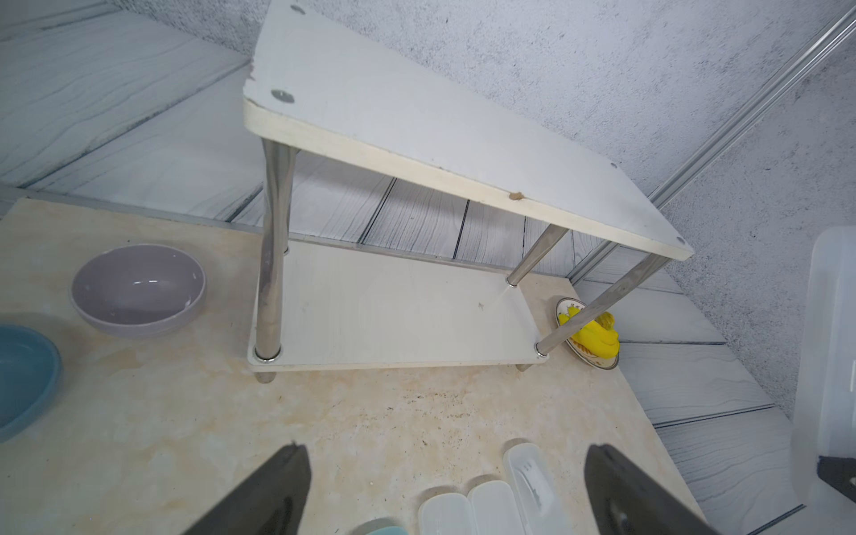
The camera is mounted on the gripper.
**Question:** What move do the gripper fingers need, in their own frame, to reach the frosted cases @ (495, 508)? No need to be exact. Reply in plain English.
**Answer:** 8 centimeters to the right, 37 centimeters down and 19 centimeters forward in the hand's frame.

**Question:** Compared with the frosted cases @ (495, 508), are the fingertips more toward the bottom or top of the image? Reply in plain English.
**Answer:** The fingertips are nearer the top of the image than the frosted cases @ (495, 508).

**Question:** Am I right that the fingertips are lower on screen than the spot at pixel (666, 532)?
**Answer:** No.

